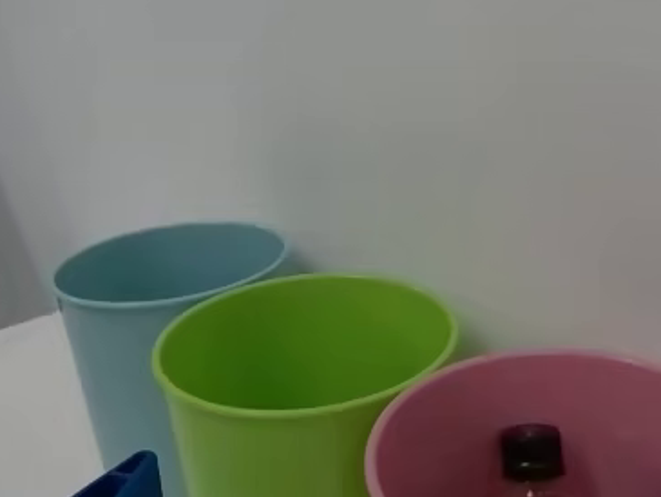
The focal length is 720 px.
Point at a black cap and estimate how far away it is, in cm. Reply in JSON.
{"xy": [524, 452], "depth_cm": 34.5}
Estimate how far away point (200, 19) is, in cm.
58.2
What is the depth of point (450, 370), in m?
0.348
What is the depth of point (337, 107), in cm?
48.2
